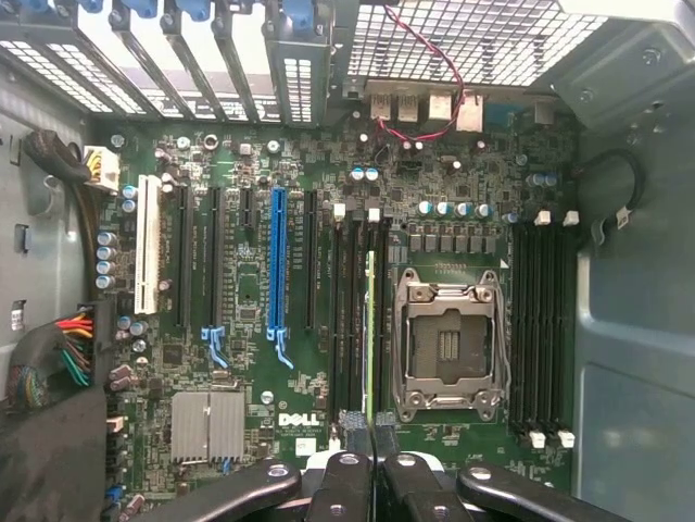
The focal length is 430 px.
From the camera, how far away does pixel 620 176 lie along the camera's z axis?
0.258 m

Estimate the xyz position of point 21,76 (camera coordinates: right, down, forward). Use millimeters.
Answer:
(-160, -93, 208)

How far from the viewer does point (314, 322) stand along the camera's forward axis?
0.922ft

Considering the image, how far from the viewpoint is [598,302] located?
0.281m

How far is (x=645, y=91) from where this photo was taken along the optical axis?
0.203 m

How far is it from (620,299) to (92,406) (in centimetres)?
31.7

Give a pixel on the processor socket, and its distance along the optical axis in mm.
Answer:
(447, 342), 288 mm

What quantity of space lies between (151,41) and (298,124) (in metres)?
0.109

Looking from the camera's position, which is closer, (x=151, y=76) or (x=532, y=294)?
(x=151, y=76)

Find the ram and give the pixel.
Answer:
(371, 317)

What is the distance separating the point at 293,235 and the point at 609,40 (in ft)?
0.650

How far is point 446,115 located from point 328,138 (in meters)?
0.078

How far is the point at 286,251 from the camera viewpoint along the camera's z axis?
0.283 metres

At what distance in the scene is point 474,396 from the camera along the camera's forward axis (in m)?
0.288

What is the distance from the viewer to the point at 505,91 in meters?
0.264

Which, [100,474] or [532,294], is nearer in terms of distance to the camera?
[100,474]

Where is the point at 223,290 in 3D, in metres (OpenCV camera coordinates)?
(-0.081, 0.016, 0.279)

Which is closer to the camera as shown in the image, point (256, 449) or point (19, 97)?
point (19, 97)

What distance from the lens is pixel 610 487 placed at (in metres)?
0.262
